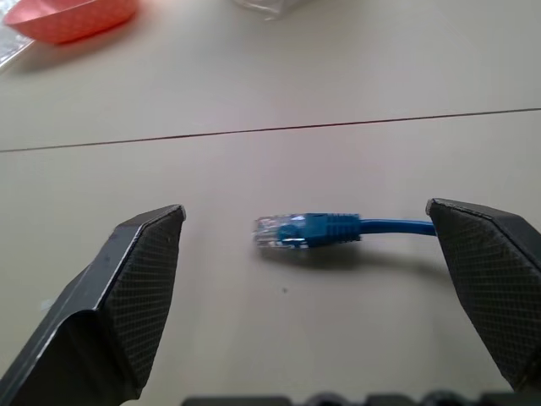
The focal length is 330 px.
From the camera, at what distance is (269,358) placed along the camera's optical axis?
0.105 m

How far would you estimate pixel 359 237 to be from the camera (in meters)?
0.118

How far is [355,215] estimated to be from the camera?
12.0cm

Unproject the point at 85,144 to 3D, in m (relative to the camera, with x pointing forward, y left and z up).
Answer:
(0.219, 0.119, 0.039)

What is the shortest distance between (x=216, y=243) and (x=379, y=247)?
0.210ft

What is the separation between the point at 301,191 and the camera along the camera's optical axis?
5.73 inches

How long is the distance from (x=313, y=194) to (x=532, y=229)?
0.082 metres

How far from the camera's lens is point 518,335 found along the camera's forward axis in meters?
0.064

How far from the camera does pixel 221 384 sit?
10.1 centimetres

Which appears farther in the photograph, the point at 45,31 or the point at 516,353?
the point at 45,31

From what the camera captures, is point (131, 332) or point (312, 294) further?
point (312, 294)

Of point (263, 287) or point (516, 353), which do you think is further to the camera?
point (263, 287)

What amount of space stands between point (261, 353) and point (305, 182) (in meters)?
0.074

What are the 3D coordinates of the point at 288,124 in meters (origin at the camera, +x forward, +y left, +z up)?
(0.178, -0.012, 0.042)

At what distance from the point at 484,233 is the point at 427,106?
0.105 meters

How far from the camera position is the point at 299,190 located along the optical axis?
14.6 cm

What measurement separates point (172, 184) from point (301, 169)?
6.6 centimetres

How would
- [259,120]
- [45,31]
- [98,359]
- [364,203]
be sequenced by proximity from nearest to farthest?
[98,359], [364,203], [259,120], [45,31]

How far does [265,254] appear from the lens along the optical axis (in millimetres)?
131

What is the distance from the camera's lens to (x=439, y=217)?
0.096m

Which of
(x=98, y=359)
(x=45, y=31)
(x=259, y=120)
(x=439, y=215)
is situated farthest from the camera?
(x=45, y=31)

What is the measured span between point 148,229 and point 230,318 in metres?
0.056

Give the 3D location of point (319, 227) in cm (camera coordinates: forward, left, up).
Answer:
(12.1, -1.9, -0.9)
